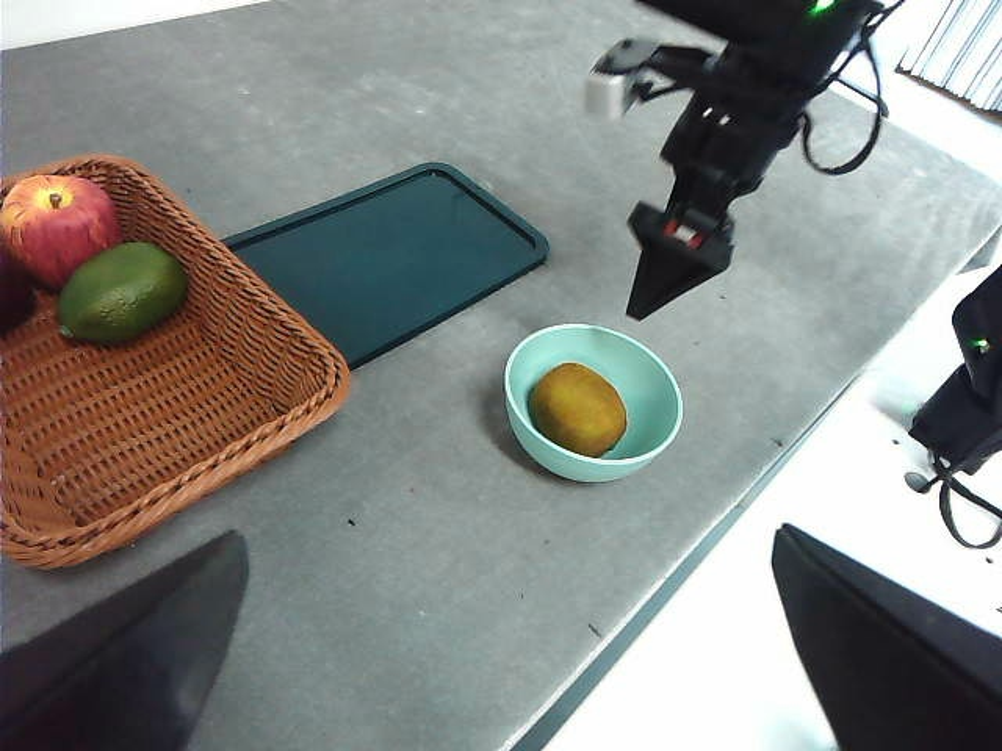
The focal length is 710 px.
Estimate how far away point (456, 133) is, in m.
0.740
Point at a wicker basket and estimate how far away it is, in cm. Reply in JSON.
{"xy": [205, 391], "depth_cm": 46.1}
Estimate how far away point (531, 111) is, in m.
0.798
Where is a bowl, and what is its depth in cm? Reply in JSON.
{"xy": [656, 385], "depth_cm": 49.7}
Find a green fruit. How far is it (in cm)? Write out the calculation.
Location: (121, 291)
Endpoints: (98, 255), (141, 334)
Size in pixels = √((141 − 98)² + (334 − 255)²) = 90 px
Real size ≈ 5.4 cm
Distance from the camera = focal length × real size / size in pixels = 710 × 5.4 / 90 = 42.6 cm
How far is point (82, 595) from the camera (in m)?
0.375
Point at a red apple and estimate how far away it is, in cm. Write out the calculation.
Location: (61, 221)
Endpoints: (14, 254), (99, 188)
Size in pixels = √((99 − 14)² + (254 − 188)²) = 108 px
Real size ≈ 6.6 cm
Distance from the camera = focal length × real size / size in pixels = 710 × 6.6 / 108 = 43.4 cm
